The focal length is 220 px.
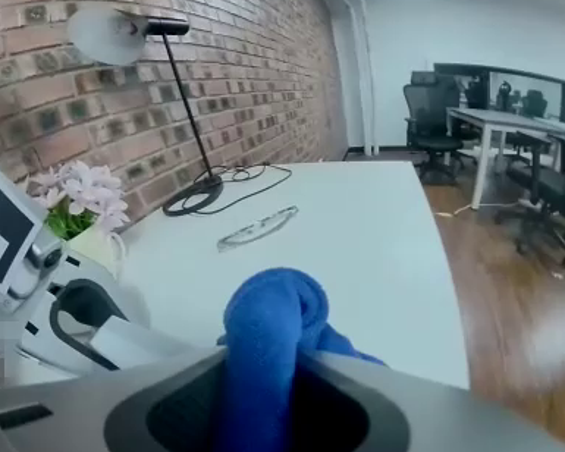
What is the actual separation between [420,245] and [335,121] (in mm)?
2782

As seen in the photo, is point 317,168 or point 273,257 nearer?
point 273,257

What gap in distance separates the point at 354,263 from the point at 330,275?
1.31 inches

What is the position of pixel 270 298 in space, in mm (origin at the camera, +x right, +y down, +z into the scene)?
(-5, 31, 92)

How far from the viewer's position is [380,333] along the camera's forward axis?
16.6 cm

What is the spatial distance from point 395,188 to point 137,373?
1.498 feet

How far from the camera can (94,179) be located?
11.29 inches

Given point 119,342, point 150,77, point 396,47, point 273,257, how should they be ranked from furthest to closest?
point 396,47 → point 150,77 → point 273,257 → point 119,342

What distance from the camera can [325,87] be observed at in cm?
215.8

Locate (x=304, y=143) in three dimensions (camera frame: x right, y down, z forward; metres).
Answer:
(0.168, -0.618, 1.597)

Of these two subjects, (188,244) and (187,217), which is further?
(187,217)

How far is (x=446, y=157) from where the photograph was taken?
7.848 ft

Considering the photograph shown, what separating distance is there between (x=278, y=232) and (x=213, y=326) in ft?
0.569

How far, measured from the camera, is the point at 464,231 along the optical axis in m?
1.416

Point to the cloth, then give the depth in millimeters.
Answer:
(263, 347), 77 millimeters

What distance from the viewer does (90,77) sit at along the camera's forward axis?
32.7 cm

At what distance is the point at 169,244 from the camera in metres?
0.357

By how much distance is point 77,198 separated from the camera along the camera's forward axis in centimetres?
25.0
